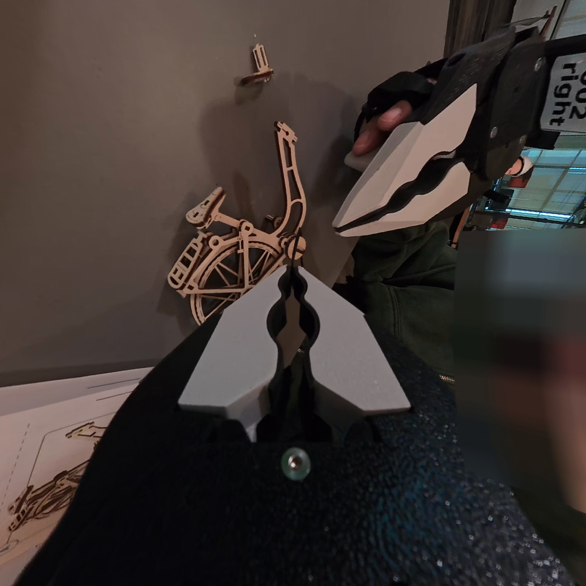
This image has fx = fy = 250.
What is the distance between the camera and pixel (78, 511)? 1.8 inches.
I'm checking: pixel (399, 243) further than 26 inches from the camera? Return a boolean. False
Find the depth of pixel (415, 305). 14.0 inches.
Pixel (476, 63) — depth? 4.9 inches.
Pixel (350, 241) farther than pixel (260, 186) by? 5.8 inches.
